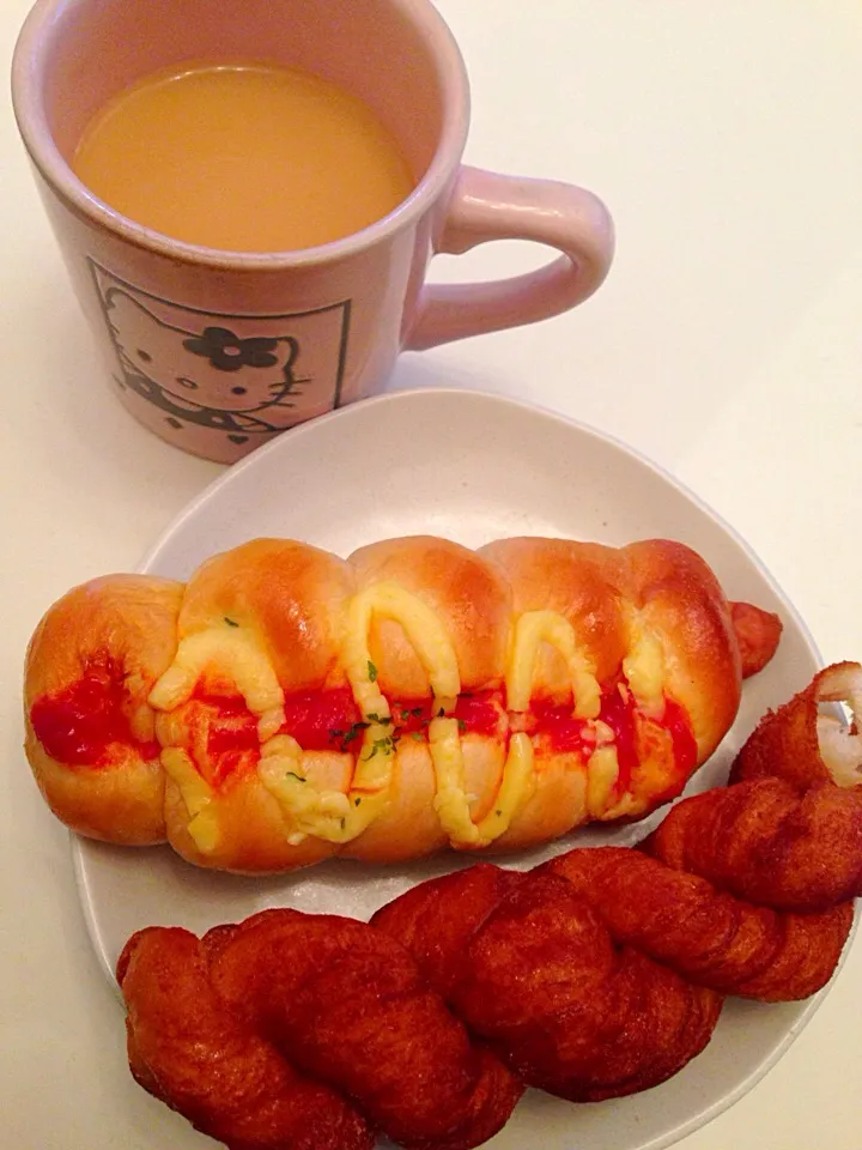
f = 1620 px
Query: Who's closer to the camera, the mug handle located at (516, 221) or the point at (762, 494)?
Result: the mug handle located at (516, 221)
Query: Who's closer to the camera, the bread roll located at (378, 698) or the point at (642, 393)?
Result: the bread roll located at (378, 698)
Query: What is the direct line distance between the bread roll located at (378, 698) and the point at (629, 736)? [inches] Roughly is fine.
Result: 2 in
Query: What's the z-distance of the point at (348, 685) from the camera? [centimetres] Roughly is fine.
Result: 34 cm
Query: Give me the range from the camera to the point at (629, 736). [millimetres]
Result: 355 mm
